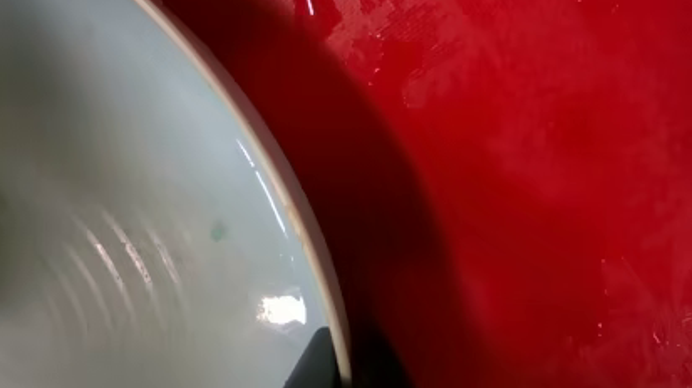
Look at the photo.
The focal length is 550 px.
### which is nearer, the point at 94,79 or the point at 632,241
the point at 632,241

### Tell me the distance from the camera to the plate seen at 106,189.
approximately 10.7 cm

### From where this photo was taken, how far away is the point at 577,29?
approximately 7.3 cm

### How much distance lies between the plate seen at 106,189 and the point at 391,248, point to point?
approximately 5.7 cm

